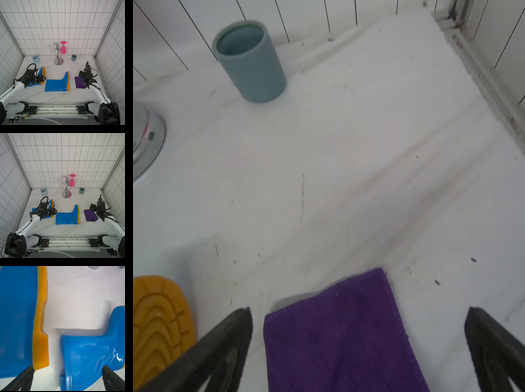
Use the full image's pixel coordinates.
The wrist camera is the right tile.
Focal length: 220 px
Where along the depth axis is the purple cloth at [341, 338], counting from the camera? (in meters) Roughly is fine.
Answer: about 0.20 meters
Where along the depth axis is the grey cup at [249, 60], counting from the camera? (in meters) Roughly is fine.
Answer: about 0.28 meters
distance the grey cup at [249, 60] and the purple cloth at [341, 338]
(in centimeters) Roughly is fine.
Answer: about 32 centimeters
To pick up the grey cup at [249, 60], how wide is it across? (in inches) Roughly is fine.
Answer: about 3 inches
